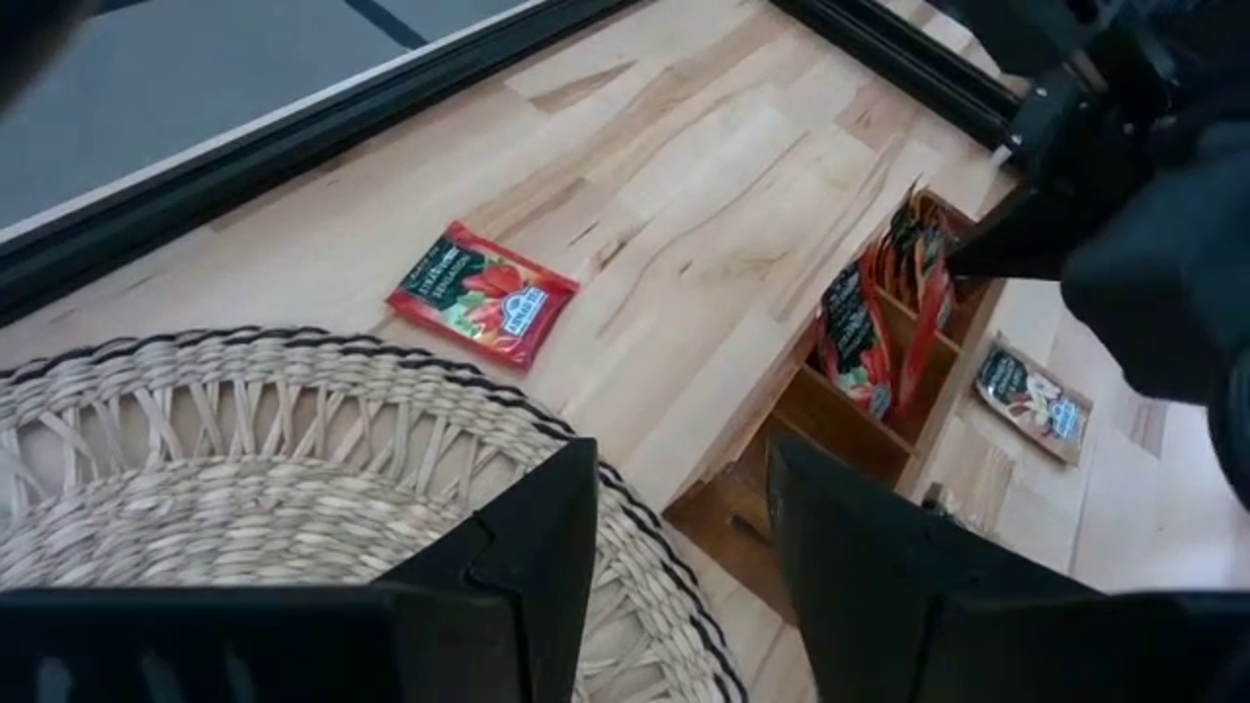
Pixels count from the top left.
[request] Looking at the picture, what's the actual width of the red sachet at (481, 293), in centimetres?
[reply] It's about 7.4 centimetres across.
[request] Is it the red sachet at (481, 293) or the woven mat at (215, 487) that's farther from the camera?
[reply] I think the red sachet.
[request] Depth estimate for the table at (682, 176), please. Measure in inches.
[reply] Depth: 16.2 inches.
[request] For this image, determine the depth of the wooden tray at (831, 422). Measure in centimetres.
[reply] I'd estimate 30.3 centimetres.
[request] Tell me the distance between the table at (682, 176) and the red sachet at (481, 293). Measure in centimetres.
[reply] Close to 16.9 centimetres.
